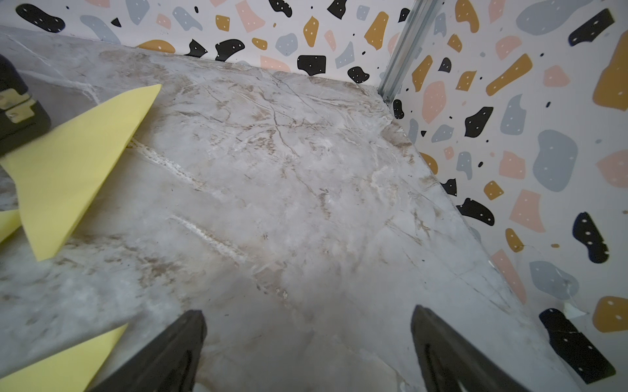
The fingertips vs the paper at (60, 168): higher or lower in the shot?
Lower.
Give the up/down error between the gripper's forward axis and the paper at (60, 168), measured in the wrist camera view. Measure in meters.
0.030 m up.
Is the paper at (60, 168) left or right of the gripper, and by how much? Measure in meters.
0.191 m to the left.
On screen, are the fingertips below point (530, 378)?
No.
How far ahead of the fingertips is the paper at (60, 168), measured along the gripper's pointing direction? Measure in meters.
Approximately 0.093 m.
